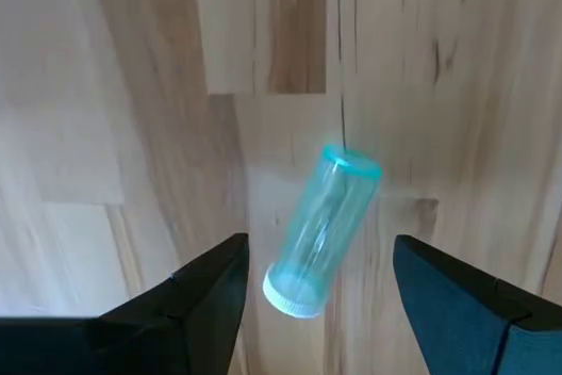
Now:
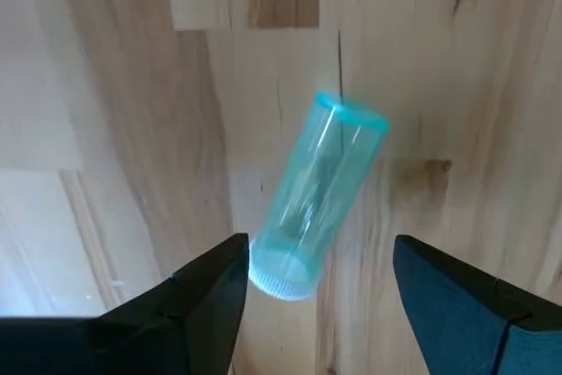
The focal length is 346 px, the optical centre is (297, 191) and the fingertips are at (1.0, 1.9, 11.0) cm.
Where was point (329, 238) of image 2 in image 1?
[335, 265]
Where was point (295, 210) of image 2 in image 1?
[305, 241]
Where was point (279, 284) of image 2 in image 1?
[292, 305]
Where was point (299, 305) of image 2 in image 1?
[309, 322]
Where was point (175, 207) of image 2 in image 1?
[201, 235]
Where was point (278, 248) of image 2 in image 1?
[291, 274]
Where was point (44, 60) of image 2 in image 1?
[97, 113]
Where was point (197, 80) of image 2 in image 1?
[225, 133]
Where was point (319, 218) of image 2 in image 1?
[326, 248]
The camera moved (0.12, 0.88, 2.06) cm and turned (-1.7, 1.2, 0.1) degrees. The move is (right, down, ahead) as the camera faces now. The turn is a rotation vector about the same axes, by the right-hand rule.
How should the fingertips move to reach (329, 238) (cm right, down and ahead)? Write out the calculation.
Same point in image 1: (335, 265)
Lens distortion: small
With the camera's turn undone = (335, 265) rotated by (1.7, -1.2, -0.1) degrees = (328, 254)
Shift in y = 254 - 238 = 16 px
Pixels from centre = 254 - 191 = 63 px
Depth = (focal length · move down - pixels from centre · move ahead) / shift = (346 · 0.88 - 63 · 2.06) / 16 = (304.48 - 129.78) / 16 = 174.7 / 16 = 10.9 cm
Right of the camera = (x - centre x) · depth / focal length = (329 - 297) · 10.9 / 346 = 1.0 cm
Down from the camera = (y - centre y) · depth / focal length = (238 - 191) · 10.9 / 346 = 1.5 cm
From the fingertips = (right, down, depth) - fingertips = (1.0, 1.5, 10.9) - (1.0, 1.9, 11.0) = (0.0, -0.4, -0.1) cm
If I closed now, would that point be between the fingertips? yes
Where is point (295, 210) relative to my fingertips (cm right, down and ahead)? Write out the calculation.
Same point in image 1: (305, 241)
Lens distortion: small
With the camera's turn undone = (305, 241) rotated by (1.7, -1.2, -0.1) degrees = (298, 231)
Shift in y = 231 - 210 = 21 px
Pixels from centre = 231 - 191 = 40 px
Depth = (focal length · move down - pixels from centre · move ahead) / shift = (346 · 0.88 - 40 · 2.06) / 21 = (304.48 - 82.4) / 21 = 222.08 / 21 = 10.6 cm
Right of the camera = (x - centre x) · depth / focal length = (295 - 297) · 10.6 / 346 = -0.1 cm
Down from the camera = (y - centre y) · depth / focal length = (210 - 191) · 10.6 / 346 = 0.6 cm
From the fingertips = (right, down, depth) - fingertips = (-0.1, 0.6, 10.6) - (1.0, 1.9, 11.0) = (-1.1, -1.3, -0.4) cm
If I closed now, would that point be between the fingertips? maybe
